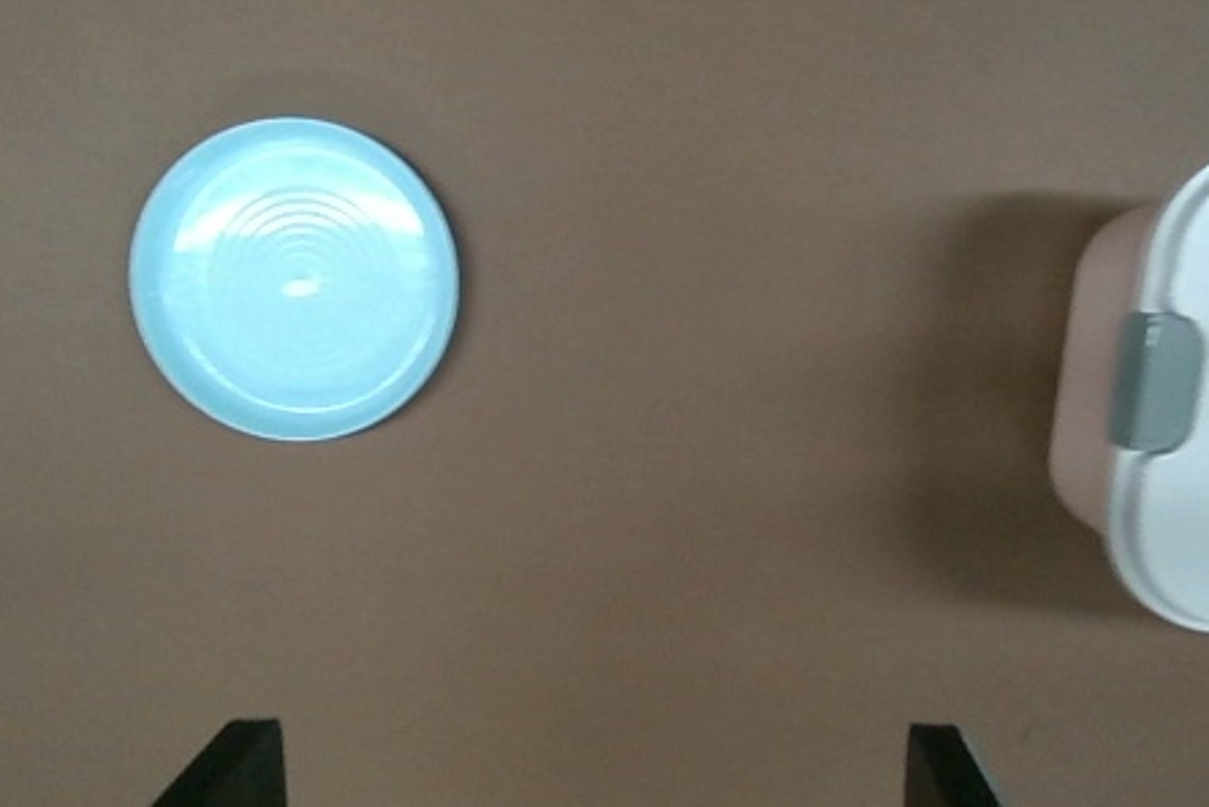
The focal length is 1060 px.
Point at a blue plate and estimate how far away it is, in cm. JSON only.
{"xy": [292, 251], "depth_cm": 61.5}
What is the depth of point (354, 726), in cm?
65.5
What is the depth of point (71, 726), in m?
0.648
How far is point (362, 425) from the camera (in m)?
0.616
